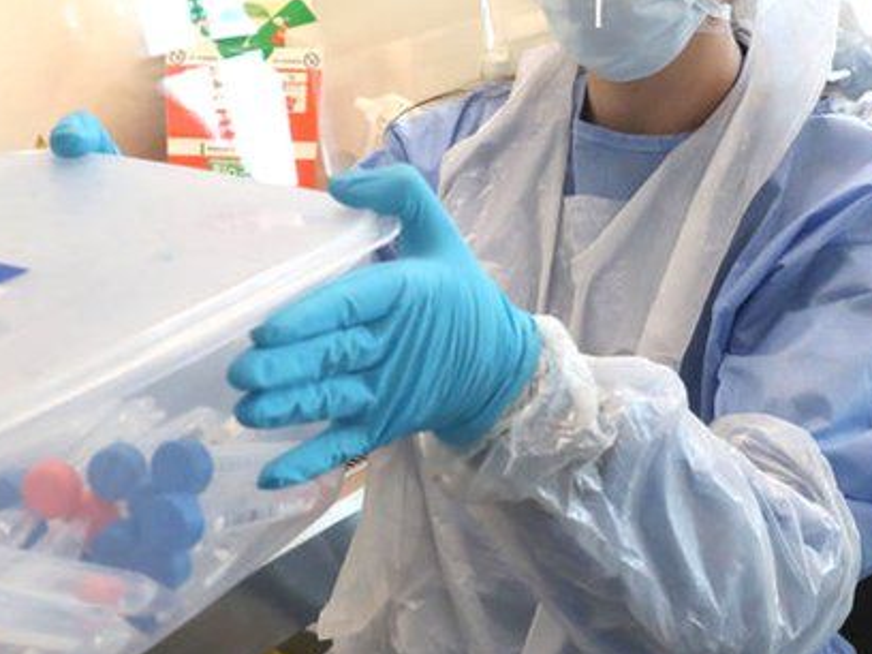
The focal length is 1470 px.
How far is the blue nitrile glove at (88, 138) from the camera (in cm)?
95.3
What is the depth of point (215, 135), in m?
1.73
